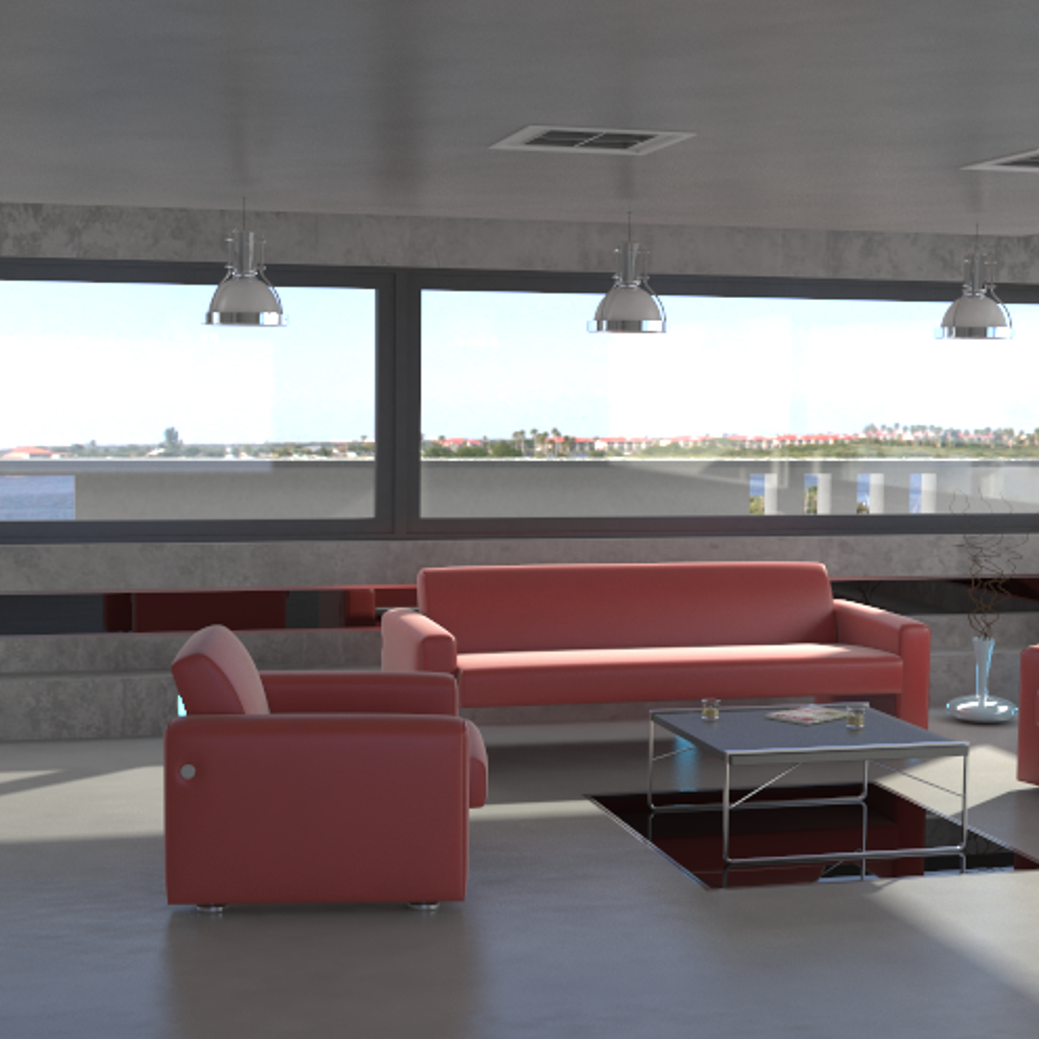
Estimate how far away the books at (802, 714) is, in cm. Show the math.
Edge pixels: (767, 718), (847, 708)
True size: about 34.3 cm
Size in pixels = sqrt((847 - 767)^2 + (718 - 708)^2) = 81 px
Focal length: about 1860 px
Distance from the camera = focal length * true size / size in pixels = 1860 * 34.3 / 81 = 787.6 cm
